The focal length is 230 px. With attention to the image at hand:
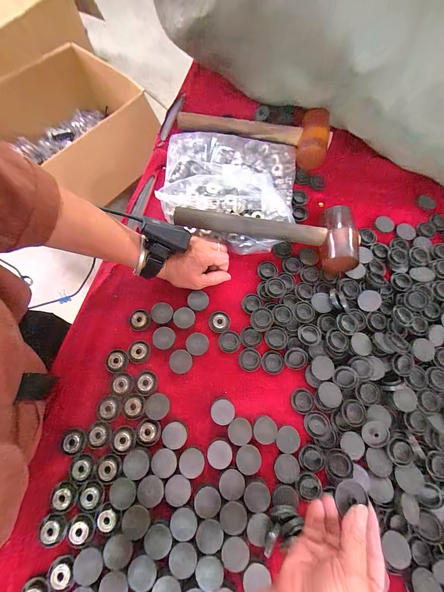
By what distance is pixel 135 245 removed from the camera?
31.4 centimetres

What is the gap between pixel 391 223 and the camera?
423mm

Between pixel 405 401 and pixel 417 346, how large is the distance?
85mm

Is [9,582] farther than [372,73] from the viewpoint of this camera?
No

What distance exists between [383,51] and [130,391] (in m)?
0.593

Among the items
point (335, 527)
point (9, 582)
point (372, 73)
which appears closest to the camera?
point (335, 527)

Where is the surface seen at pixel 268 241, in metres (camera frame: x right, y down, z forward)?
(0.076, -0.089, 0.378)

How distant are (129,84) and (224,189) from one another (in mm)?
1049

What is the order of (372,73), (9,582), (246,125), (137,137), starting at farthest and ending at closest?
(137,137) → (246,125) → (372,73) → (9,582)

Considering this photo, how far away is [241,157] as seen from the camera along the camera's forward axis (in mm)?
398

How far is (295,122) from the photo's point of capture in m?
0.429

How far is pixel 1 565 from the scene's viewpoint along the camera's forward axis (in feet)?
0.871

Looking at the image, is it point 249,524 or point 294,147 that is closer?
point 249,524

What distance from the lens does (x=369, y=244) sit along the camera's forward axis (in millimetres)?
403

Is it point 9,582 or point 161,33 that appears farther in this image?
point 161,33

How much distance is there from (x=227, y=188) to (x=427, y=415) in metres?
0.439

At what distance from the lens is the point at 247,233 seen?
37.0 centimetres

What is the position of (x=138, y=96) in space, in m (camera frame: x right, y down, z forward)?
(-0.361, -0.866, 1.003)

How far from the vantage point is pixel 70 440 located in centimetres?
30.5

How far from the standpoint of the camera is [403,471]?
296 mm

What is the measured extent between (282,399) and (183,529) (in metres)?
0.196

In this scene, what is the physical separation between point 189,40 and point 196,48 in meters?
0.019

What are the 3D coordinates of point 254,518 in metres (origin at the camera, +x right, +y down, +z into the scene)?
(0.040, 0.272, 0.283)
